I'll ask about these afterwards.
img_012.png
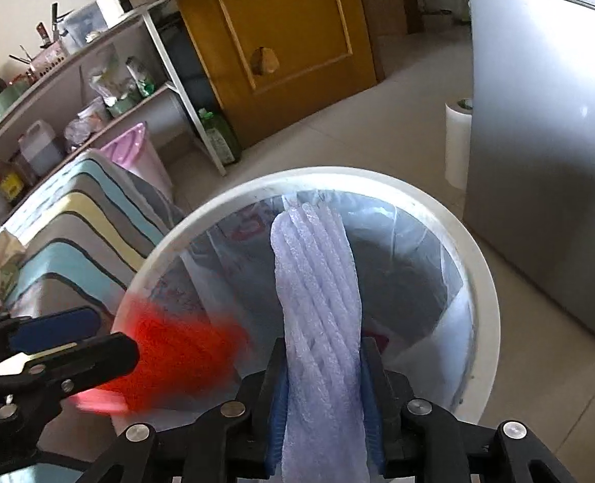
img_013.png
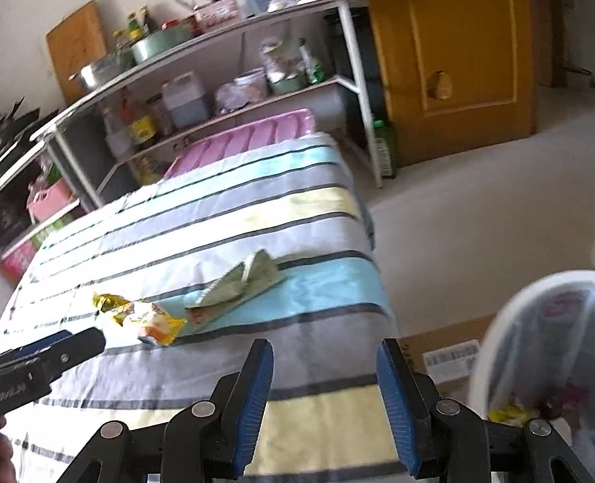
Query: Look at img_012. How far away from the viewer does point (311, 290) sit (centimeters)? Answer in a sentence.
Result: Point (311, 290) sits about 11.3 cm away.
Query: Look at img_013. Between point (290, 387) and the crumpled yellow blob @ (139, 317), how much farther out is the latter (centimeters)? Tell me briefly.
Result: Just about 5.4 cm.
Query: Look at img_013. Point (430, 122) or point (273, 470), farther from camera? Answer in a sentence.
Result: Point (430, 122) is the more distant one.
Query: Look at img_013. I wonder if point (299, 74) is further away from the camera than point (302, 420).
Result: Yes
